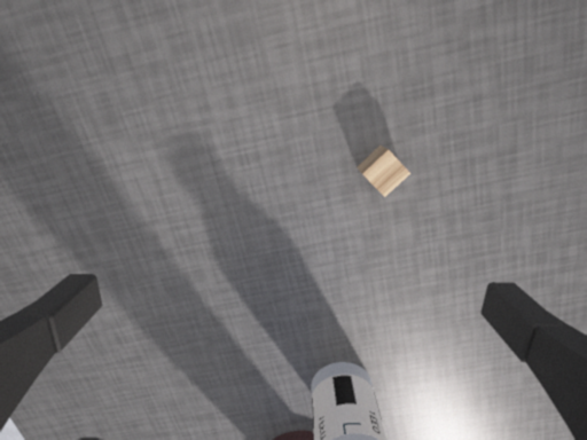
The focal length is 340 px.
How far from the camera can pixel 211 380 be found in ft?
1.097

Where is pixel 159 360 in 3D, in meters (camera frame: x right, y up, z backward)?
(-0.127, -0.134, -0.326)

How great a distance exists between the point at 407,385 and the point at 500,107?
0.262 m

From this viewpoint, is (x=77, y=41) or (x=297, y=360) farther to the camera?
(x=297, y=360)

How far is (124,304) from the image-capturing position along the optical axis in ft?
1.000

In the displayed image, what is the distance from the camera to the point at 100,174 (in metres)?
0.265

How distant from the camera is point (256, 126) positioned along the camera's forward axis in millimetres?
253

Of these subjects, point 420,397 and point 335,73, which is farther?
point 420,397

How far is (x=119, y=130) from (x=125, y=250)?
99 mm

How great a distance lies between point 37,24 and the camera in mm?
230

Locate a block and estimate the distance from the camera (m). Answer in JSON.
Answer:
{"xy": [383, 170], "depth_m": 0.239}

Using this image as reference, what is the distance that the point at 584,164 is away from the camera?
0.261 metres

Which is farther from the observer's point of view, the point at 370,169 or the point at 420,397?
the point at 420,397

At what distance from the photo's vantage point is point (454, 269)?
11.50 inches

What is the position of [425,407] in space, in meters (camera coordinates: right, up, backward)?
(0.134, -0.189, -0.345)

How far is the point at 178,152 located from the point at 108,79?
68 millimetres

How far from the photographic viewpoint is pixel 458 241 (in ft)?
0.929

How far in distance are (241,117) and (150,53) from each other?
74 millimetres
